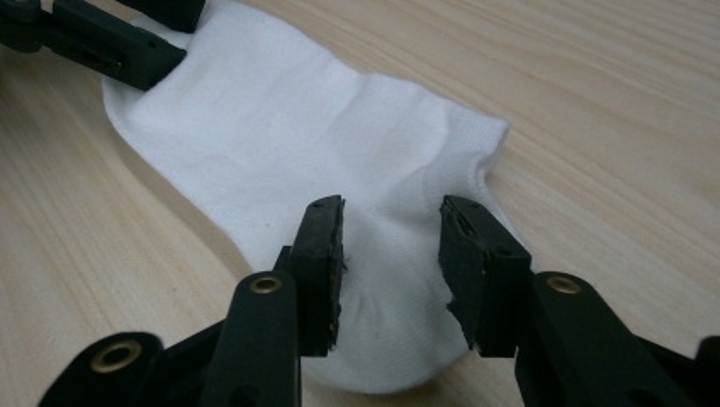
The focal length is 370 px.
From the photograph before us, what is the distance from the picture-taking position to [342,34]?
0.557 ft

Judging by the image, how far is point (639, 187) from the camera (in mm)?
121

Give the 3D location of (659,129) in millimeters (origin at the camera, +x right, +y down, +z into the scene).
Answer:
(108, -26, 131)

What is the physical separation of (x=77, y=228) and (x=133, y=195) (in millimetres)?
22

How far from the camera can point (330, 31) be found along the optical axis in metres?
0.172

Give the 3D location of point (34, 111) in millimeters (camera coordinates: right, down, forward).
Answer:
(-145, -41, 163)

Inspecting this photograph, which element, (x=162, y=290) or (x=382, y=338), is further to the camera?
(x=162, y=290)

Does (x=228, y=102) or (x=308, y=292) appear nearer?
(x=308, y=292)

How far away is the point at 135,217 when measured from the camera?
132 millimetres

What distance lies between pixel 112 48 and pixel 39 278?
3.26 inches

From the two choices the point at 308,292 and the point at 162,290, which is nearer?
the point at 308,292

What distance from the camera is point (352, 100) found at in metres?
0.131

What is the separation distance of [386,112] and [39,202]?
0.442 ft

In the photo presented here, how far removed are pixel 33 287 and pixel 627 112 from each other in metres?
0.218

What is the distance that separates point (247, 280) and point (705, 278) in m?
0.127

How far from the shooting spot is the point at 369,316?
0.296 ft

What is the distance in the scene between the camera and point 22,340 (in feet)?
0.377

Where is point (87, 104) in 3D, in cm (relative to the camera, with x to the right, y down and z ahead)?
(-12.1, -4.4, 16.3)

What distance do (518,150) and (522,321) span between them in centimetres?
8.1

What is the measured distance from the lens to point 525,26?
0.533ft

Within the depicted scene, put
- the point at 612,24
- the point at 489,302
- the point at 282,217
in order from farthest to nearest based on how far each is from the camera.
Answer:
the point at 612,24
the point at 282,217
the point at 489,302

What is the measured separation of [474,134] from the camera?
105 mm

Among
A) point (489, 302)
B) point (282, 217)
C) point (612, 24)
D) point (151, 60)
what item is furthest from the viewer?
point (612, 24)
